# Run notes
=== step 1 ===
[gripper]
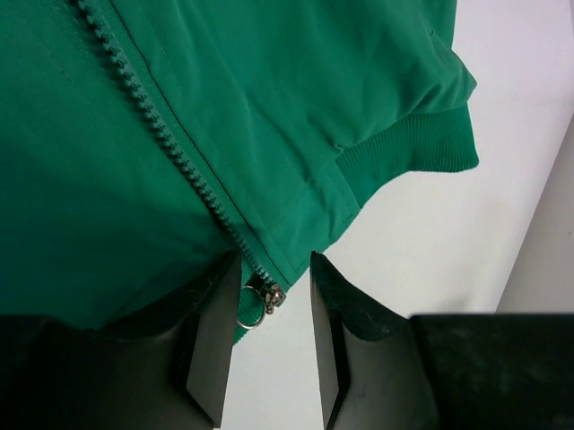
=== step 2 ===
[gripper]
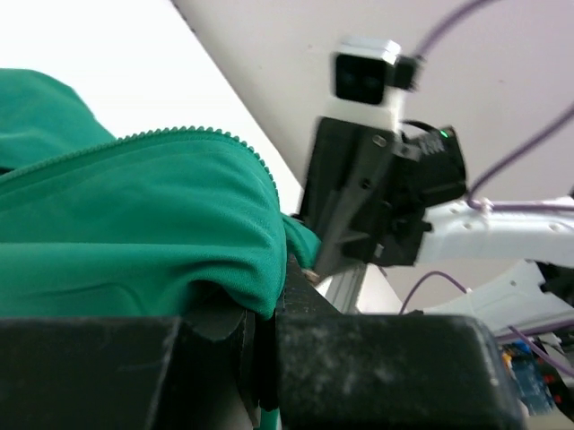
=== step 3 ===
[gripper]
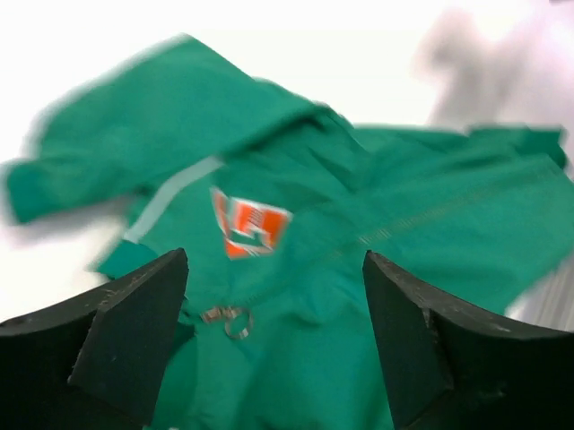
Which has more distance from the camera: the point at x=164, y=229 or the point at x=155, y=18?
point at x=155, y=18
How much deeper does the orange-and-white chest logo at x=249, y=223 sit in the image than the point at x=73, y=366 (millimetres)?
257
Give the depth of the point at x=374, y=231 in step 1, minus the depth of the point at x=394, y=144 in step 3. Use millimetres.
-124
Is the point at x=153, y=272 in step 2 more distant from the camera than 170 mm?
No.
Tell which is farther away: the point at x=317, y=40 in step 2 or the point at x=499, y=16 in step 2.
point at x=317, y=40 in step 2
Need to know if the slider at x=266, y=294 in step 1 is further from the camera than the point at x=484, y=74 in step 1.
No.
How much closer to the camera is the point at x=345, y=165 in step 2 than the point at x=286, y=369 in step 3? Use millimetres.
48
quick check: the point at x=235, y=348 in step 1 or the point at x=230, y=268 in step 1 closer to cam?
point at x=230, y=268 in step 1
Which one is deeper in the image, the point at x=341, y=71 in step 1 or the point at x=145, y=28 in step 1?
point at x=341, y=71 in step 1
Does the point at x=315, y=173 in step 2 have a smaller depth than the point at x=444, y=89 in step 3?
Yes.
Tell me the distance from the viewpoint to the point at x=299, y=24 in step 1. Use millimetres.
137
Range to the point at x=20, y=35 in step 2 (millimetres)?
426
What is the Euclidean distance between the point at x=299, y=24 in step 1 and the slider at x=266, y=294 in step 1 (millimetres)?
122
